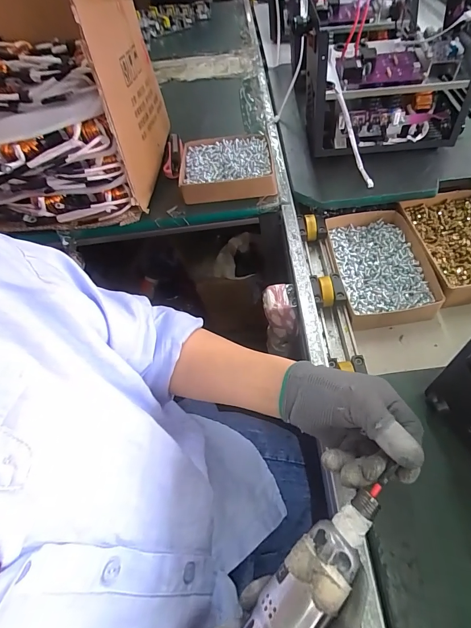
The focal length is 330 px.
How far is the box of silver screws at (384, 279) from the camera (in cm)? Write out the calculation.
Edge pixels: (367, 211), (402, 324)
Real size ≈ 20.2 cm
Size in the image = √((402 - 367)² + (324 - 211)²) = 118 px
Distance = focal length · real size / size in the image = 330 · 20.2 / 118 = 56.5 cm
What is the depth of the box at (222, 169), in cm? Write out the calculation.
Edge pixels: (179, 174), (273, 165)
Real size ≈ 17.6 cm
Size in the image = √((273 - 179)² + (174 - 165)²) = 94 px
Distance = focal length · real size / size in the image = 330 · 17.6 / 94 = 61.8 cm
